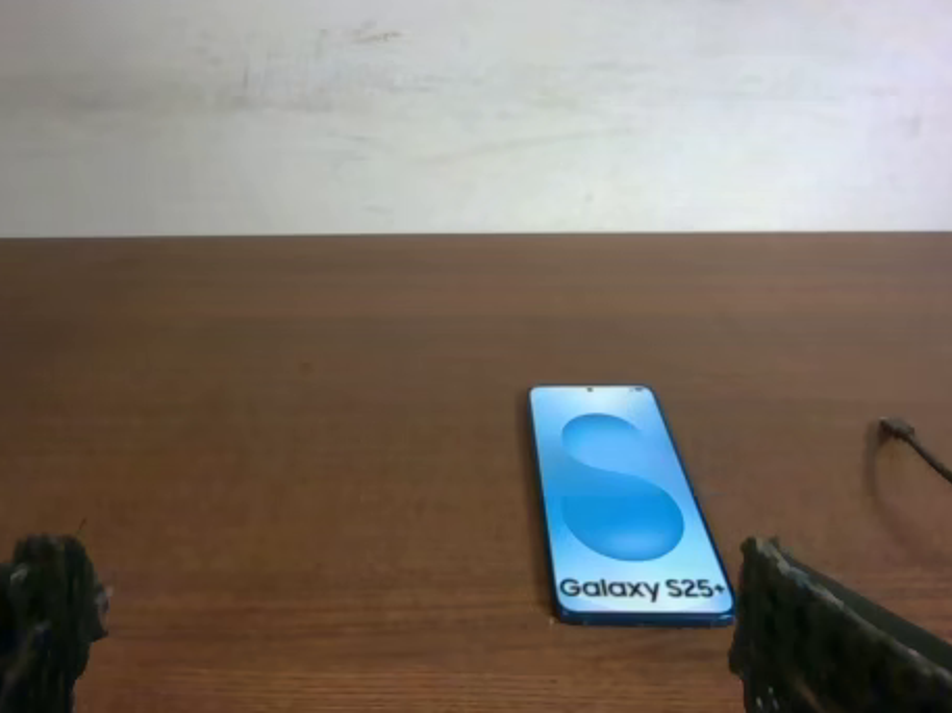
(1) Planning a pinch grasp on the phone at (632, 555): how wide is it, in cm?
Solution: ~7.4 centimetres.
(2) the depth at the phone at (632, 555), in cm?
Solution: ~30.0 centimetres.
